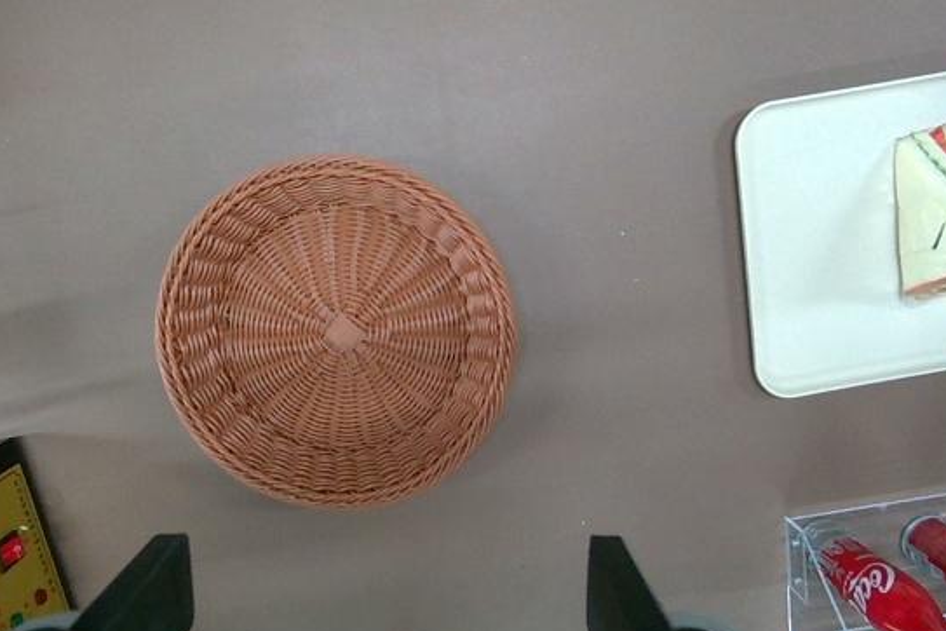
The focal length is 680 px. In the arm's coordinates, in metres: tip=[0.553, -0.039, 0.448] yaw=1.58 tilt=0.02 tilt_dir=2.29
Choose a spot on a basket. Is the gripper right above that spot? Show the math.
Basket: at (337, 328)
Going straight down, the gripper lands at: (420, 315)
Offset right in the picture: about -0.073 m
Offset up in the picture: about -0.010 m
Picture right, in the arm's axes = (cos(yaw), sin(yaw)) = (cos(1.58), sin(1.58)) = (-0.009, 1.000)
Picture up, in the arm's axes = (-sin(yaw), cos(yaw)) = (-1.000, -0.009)
Move = offset right * picture right + offset up * picture up = -0.073 * (-0.009, 1.000) + (-0.010) * (-1.000, -0.009) = (0.011, -0.073) m
New position = tip + move = (0.553, -0.039) + (0.011, -0.073) = (0.564, -0.112) m
Length of the move = sqrt(0.011^2 + (-0.073)^2) = 0.074 m
Lined up (within 0.02 m)? 0.074 >= 0.02, so no
